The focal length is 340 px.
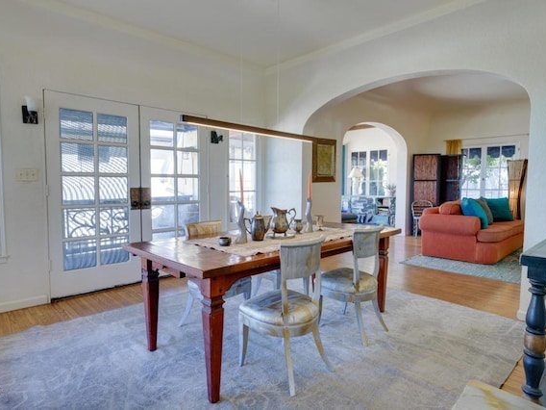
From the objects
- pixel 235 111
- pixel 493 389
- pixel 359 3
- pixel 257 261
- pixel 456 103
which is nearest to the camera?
pixel 493 389

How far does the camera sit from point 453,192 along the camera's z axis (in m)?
7.50

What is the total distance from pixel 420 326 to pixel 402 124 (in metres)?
5.28

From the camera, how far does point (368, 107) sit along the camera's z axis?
616 centimetres

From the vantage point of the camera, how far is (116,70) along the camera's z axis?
3.63 m

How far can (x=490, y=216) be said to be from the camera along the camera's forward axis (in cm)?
564

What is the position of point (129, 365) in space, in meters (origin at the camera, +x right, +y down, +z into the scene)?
(-0.93, 1.04, 2.19)

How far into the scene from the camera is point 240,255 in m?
2.07

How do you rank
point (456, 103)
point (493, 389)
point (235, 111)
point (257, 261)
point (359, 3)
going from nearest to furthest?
point (493, 389)
point (257, 261)
point (359, 3)
point (235, 111)
point (456, 103)

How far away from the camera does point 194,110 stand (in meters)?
4.29

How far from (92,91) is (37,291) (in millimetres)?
2043

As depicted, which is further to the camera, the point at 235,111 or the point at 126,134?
the point at 235,111

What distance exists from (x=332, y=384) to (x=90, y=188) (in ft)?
9.71

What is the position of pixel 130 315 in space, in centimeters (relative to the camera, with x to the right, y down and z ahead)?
(-127, 98, 300)

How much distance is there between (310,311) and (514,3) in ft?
10.0

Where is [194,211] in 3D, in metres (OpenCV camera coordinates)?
(-1.01, 0.08, 4.35)

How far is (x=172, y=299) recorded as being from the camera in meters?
3.38

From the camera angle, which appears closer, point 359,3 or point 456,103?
point 359,3

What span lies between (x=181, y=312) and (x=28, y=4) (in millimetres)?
3013

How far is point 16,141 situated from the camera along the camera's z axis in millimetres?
3034

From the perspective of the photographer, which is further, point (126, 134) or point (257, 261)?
point (126, 134)

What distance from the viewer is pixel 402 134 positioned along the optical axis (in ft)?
23.5

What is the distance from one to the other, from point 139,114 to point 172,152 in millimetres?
562
